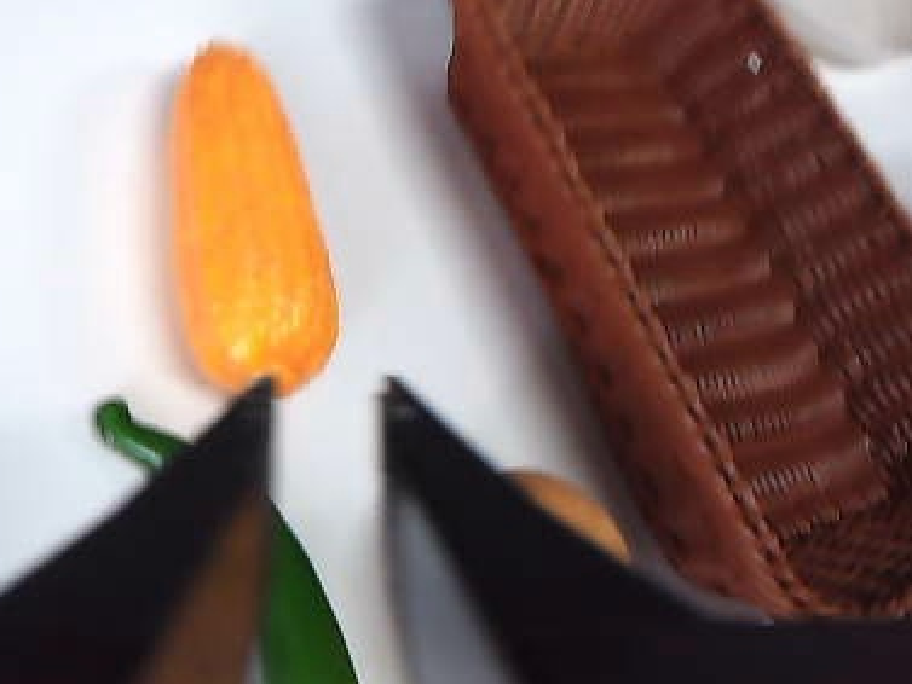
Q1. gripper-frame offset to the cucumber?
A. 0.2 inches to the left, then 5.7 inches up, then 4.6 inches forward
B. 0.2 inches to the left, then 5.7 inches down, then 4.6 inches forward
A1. B.

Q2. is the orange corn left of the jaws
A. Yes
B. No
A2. A.

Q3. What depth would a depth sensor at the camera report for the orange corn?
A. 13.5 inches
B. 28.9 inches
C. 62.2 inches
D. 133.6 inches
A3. A.

